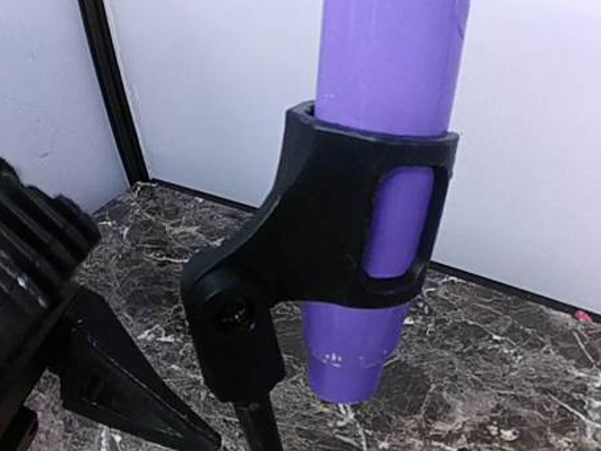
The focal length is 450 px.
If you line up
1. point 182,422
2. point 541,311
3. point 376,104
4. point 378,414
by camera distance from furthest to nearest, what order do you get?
point 541,311 > point 378,414 > point 182,422 > point 376,104

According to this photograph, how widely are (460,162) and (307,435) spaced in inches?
12.24

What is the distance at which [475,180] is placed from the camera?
0.455 meters

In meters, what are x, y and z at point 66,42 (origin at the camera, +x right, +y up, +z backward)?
(-0.367, 0.291, -0.609)

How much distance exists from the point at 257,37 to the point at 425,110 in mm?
467

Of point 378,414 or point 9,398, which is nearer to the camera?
point 9,398

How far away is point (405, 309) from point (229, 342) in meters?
0.049

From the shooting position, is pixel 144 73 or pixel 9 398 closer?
pixel 9 398

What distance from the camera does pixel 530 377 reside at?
370mm

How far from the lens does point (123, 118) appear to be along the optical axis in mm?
720

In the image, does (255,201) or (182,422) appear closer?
(182,422)

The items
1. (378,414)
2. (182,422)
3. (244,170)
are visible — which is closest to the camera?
(182,422)

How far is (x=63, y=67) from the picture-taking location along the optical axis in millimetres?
618

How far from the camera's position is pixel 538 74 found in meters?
0.362

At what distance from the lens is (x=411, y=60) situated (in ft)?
0.289

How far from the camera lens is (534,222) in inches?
17.28

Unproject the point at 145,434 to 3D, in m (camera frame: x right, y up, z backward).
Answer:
(-0.066, -0.087, -0.169)

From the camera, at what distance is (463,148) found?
17.53 inches

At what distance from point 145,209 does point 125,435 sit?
1.266 ft

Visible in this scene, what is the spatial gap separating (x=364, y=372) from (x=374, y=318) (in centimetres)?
2.4

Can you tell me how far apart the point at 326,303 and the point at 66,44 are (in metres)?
0.691

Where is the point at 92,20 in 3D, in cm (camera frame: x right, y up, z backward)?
(-32.6, 32.6, -61.4)

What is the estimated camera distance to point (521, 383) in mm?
367
